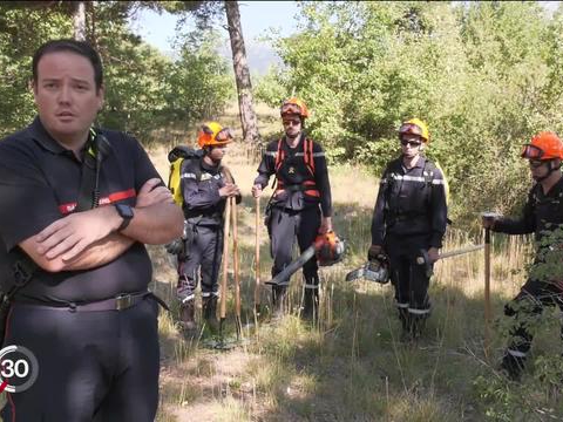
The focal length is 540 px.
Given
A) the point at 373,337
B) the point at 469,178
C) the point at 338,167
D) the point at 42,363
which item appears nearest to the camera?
the point at 42,363

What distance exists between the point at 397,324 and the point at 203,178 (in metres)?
2.45

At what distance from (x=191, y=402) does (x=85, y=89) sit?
287cm

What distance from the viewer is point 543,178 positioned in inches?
164

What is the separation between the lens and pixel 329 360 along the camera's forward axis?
15.8 feet

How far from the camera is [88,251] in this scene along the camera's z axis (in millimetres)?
1925

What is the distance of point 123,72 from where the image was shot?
17.4 m

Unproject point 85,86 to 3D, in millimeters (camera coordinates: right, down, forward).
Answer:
(-733, -467, 2047)

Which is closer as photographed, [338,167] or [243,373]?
[243,373]

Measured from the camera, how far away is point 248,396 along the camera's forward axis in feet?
13.7

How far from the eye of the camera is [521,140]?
8929 mm

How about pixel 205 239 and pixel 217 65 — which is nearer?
pixel 205 239

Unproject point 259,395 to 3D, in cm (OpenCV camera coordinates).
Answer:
(-17, 145, 426)

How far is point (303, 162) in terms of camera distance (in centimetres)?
561

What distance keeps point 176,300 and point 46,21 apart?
12278mm

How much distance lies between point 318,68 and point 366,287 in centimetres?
851

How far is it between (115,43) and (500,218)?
51.8ft

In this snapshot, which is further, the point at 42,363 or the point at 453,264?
the point at 453,264

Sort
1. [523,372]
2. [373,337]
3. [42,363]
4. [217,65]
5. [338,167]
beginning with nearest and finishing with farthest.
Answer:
[42,363] < [523,372] < [373,337] < [338,167] < [217,65]

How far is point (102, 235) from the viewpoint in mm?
1938

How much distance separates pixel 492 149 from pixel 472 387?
230 inches

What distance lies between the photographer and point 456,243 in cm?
775

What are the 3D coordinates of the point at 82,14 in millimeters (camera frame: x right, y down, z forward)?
(-4967, -4914, 13701)
